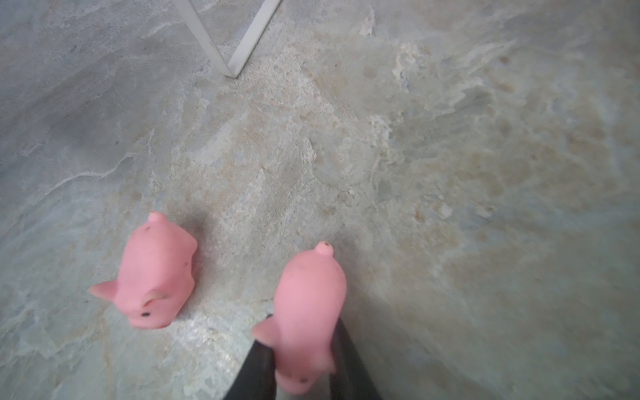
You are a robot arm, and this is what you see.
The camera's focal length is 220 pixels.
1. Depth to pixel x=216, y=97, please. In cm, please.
15.3
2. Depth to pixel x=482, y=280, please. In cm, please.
9.6
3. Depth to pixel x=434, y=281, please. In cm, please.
9.9
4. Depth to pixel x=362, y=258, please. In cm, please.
10.7
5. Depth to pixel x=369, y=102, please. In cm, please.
13.0
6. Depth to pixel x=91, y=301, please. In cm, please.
12.6
